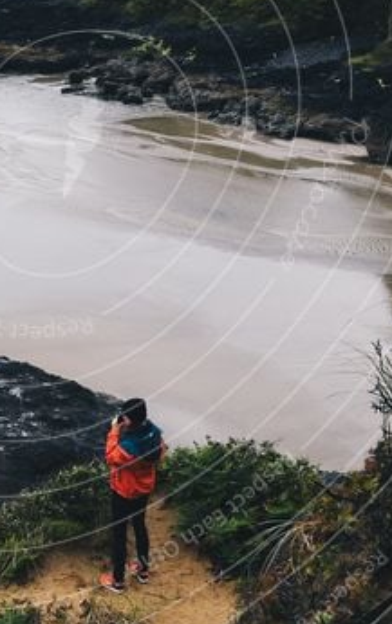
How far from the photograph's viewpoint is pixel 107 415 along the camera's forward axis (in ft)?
48.7

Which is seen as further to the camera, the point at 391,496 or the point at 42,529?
the point at 42,529

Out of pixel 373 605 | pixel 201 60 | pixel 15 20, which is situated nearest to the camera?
pixel 373 605

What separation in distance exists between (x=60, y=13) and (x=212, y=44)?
10.1 meters

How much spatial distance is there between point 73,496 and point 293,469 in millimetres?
2103

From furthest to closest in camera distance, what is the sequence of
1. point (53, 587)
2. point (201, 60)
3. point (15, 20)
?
point (15, 20)
point (201, 60)
point (53, 587)

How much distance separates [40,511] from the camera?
38.2 ft

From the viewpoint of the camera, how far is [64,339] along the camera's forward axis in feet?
64.5

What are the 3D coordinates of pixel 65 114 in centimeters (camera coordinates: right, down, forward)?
(-419, -639, 3939)

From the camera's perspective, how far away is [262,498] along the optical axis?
38.4 feet

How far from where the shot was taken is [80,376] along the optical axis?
18.3 metres

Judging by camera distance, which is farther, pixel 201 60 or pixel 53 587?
pixel 201 60

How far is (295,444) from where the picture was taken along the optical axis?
51.8 ft

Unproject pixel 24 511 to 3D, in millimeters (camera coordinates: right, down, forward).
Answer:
(-1607, 1858, 11644)

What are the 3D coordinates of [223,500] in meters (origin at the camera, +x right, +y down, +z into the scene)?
(0.24, 1.74, 11.76)

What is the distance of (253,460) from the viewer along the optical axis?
1222cm

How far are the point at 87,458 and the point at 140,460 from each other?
3023 millimetres

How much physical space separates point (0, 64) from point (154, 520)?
38.2 meters

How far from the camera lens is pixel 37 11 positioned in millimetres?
52105

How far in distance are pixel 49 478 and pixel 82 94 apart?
102 ft

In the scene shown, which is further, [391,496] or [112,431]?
[112,431]

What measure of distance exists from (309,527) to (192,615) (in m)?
2.04

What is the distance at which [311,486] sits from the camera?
37.5 ft
